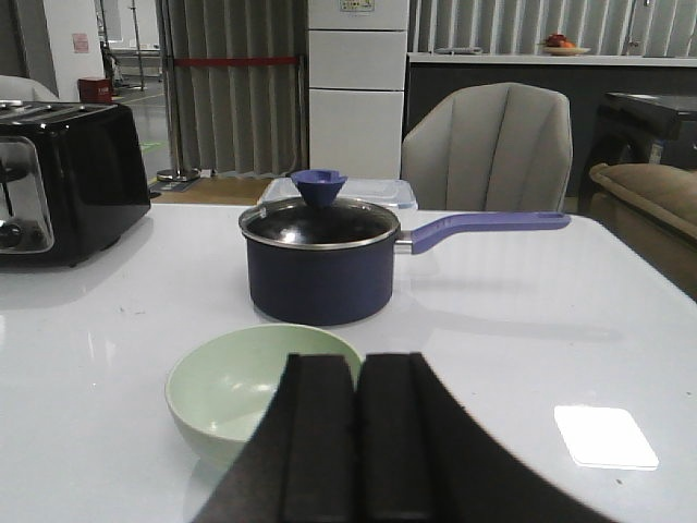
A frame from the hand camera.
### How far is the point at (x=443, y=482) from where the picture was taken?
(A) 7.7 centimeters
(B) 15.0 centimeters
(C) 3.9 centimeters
(A)

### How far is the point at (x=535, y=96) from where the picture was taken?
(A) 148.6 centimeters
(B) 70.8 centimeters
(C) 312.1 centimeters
(A)

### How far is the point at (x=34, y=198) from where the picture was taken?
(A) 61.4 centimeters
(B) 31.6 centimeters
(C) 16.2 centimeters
(A)

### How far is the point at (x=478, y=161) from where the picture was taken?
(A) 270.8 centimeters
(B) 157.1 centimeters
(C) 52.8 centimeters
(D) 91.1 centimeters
(B)

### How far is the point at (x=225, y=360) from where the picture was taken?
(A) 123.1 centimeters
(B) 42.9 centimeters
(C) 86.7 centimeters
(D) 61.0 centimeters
(B)

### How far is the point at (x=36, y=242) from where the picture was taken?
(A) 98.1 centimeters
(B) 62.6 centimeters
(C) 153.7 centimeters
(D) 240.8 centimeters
(B)

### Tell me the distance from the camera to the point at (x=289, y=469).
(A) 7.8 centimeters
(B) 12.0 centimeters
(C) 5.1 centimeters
(A)

